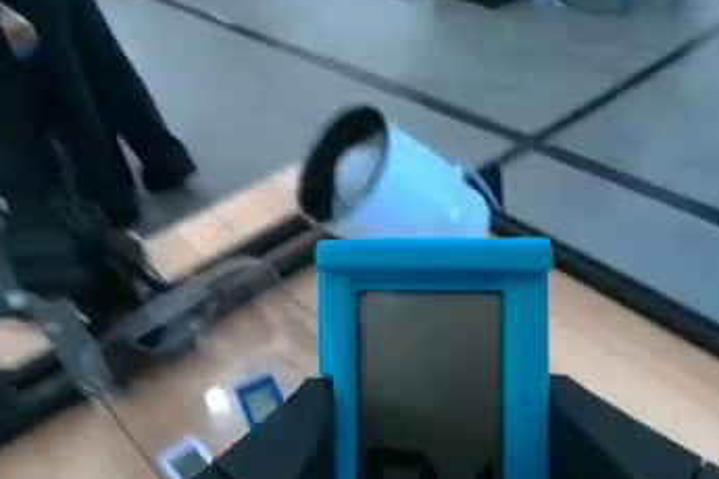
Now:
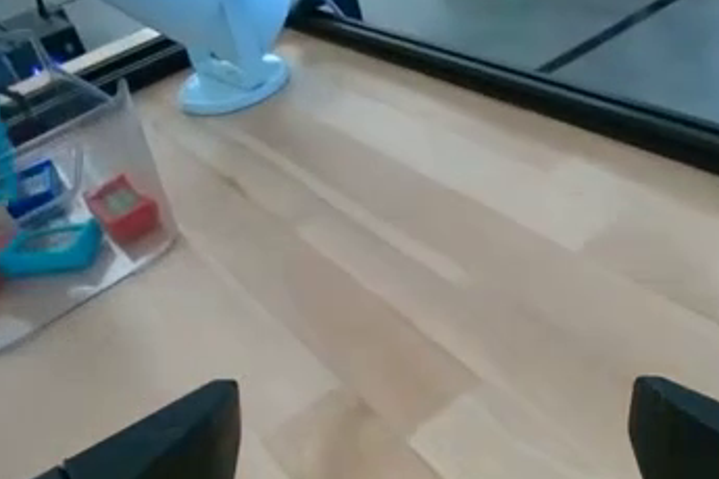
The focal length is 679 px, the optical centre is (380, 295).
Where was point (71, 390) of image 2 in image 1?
out of view
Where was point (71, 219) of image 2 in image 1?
out of view
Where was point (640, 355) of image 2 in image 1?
out of view
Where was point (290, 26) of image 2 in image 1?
hidden
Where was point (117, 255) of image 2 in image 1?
out of view
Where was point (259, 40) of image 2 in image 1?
hidden
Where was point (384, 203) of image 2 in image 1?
hidden
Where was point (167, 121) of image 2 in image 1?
hidden
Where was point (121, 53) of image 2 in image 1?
[279, 225]
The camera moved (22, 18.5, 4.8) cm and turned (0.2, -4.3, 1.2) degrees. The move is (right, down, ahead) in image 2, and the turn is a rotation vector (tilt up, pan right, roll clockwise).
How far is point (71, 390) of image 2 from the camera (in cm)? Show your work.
Match in image 1: out of view, so can't triangulate
Depth ≈ 36.1 cm
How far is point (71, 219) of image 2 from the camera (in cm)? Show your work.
Match in image 1: out of view, so can't triangulate
Depth ≈ 42.2 cm
